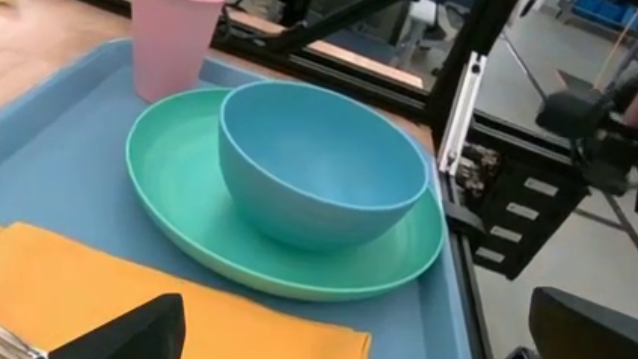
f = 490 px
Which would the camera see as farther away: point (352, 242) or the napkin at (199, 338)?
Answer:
Probably point (352, 242).
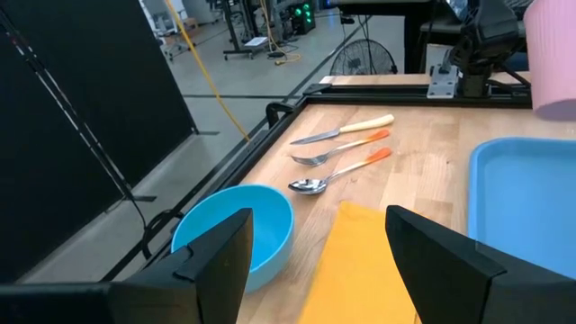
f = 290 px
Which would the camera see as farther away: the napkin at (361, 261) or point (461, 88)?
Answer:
Probably point (461, 88).
